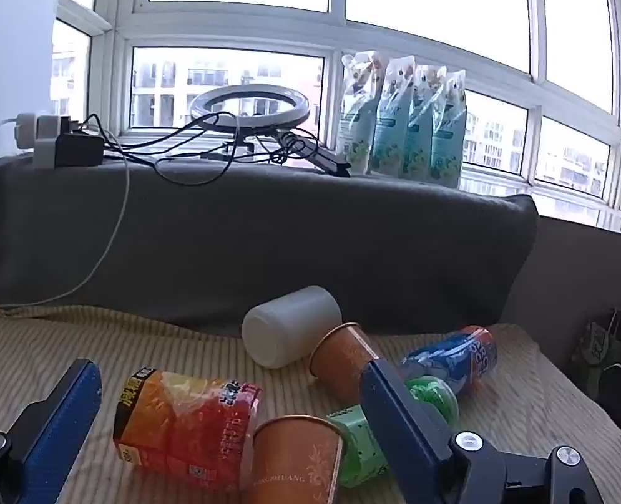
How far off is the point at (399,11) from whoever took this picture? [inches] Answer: 45.6 inches
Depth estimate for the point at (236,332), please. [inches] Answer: 19.2 inches
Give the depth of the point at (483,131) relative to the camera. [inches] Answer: 53.9 inches
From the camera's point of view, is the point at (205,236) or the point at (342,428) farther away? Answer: the point at (205,236)
